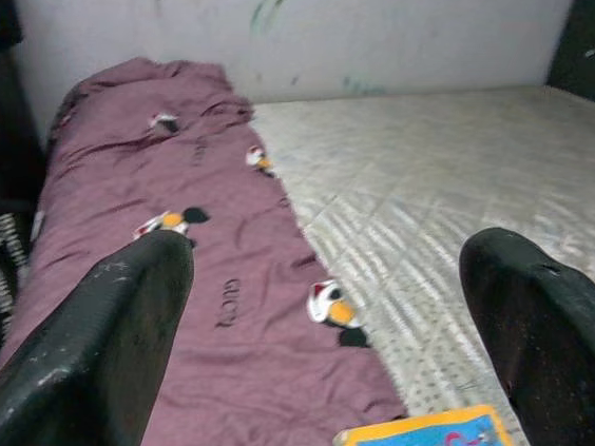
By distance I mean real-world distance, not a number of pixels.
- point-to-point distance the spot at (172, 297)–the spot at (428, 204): 85.2 centimeters
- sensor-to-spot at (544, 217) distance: 85.8 centimeters
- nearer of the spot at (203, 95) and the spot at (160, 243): the spot at (160, 243)
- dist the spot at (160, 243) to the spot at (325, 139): 110.2 centimeters
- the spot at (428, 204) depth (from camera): 88.8 centimeters
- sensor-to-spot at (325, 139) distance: 116.2 centimeters
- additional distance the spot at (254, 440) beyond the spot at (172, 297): 33.4 centimeters
